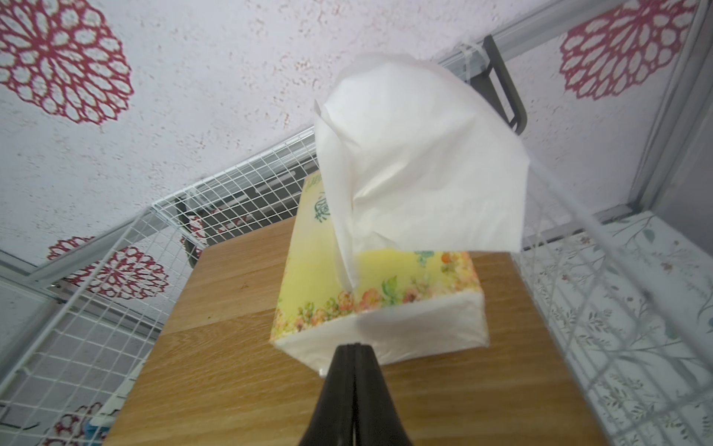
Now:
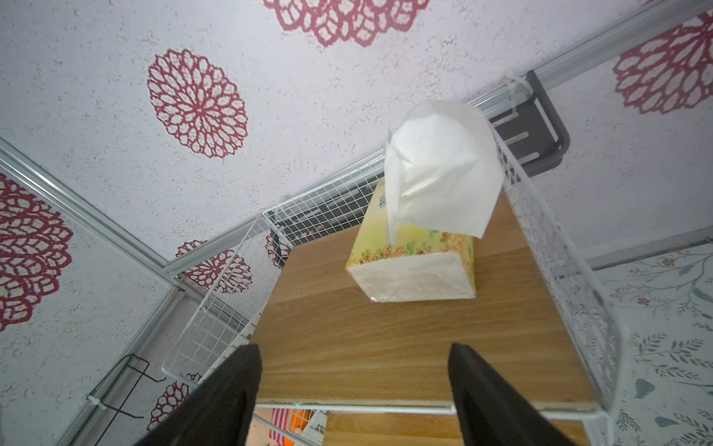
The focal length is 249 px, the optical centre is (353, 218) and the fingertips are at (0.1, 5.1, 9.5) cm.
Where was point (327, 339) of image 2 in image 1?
[238, 390]
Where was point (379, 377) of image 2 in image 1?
out of view
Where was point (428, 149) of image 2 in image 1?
[384, 120]
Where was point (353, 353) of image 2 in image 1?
[275, 419]
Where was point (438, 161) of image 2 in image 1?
[403, 136]
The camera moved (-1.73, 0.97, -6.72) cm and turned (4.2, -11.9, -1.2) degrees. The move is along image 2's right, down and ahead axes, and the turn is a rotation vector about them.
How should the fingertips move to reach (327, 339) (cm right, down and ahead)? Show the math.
Match in image 1: (238, 390)
Lens distortion: small
With the camera's turn undone = (238, 390) rotated by (-4.2, 11.9, 1.2) degrees = (288, 402)
Shift in y = 402 - 339 = 63 px
Pixels from centre = 402 - 218 = 184 px
Depth = (focal length * move down - pixels from centre * move ahead) / shift = (249 * 0.97 - 184 * (-6.72)) / 63 = (241.53 - (-1236.48)) / 63 = 1478.01 / 63 = 23.5 cm
Right of the camera ~ -2.5 cm
Down from the camera ~ 10.6 cm
Offset = (right, down, depth) - fingertips = (-2.5, 10.6, 23.5) - (0.1, 5.1, 9.5) = (-2.6, 5.5, 14.0) cm
Between the fingers? no
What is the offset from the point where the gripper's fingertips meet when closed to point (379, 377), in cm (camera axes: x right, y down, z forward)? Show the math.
Match in image 1: out of view, so can't triangulate
Depth ~ 18.2 cm
Right of the camera ~ 1.9 cm
Down from the camera ~ 10.8 cm
Offset = (right, down, depth) - fingertips = (1.9, 10.8, 18.2) - (0.1, 5.1, 9.5) = (1.8, 5.7, 8.7) cm
Between the fingers? no
